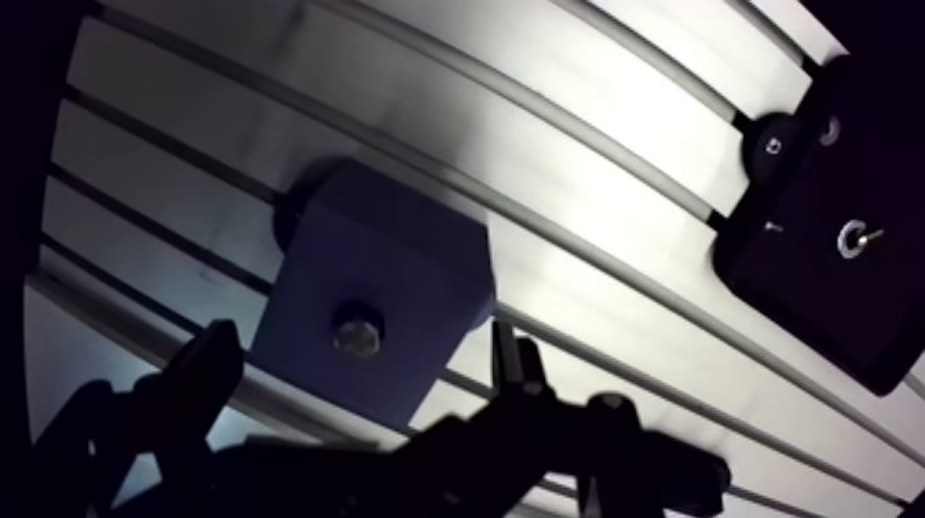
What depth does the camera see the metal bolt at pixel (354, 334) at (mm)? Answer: Its depth is about 190 millimetres.
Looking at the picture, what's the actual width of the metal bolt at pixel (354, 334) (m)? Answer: Best guess: 0.017 metres.
